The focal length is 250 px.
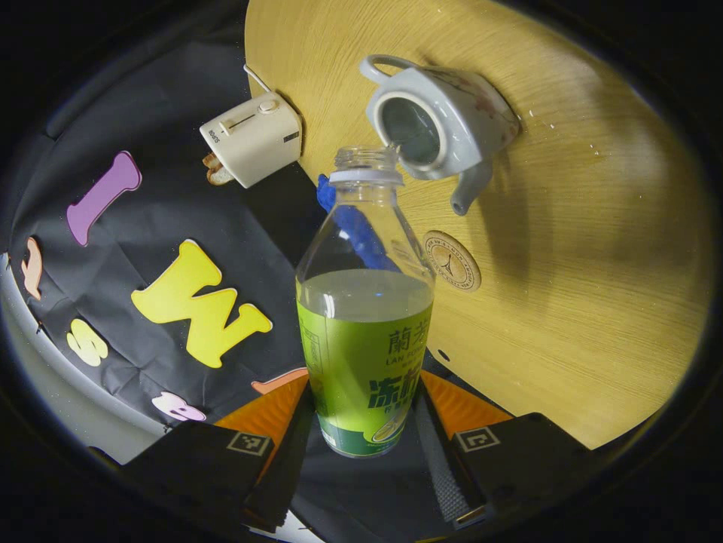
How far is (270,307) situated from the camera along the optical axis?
581 millimetres

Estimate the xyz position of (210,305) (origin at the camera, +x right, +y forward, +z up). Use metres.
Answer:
(-0.397, 0.530, -0.101)

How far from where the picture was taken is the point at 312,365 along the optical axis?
9.8 centimetres

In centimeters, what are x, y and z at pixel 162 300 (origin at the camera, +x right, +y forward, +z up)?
(-54.3, 47.7, -8.7)

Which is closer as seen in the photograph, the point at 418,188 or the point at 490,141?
the point at 490,141

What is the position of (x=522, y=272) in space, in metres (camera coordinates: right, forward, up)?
(0.176, 0.219, -0.001)

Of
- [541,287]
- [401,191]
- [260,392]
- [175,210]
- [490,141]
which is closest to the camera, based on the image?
[490,141]

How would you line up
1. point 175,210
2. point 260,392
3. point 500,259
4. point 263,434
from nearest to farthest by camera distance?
point 263,434, point 500,259, point 175,210, point 260,392

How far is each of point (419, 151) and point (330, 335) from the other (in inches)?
4.98

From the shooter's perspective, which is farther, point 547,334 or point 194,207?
point 194,207

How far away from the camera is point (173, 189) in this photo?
1.364 feet

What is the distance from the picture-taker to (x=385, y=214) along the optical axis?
9.2 centimetres

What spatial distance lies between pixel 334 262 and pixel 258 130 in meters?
0.436

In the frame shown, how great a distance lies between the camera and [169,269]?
468 mm

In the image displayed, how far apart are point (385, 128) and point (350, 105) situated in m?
0.192

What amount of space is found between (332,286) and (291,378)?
719 mm

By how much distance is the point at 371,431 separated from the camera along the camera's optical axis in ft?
0.321

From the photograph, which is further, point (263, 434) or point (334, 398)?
point (334, 398)

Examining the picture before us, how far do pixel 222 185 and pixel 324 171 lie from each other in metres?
0.250

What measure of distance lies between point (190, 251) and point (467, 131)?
61.2cm

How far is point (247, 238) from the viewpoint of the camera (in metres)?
0.514

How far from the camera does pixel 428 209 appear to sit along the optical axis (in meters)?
0.295

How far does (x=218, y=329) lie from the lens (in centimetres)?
55.6
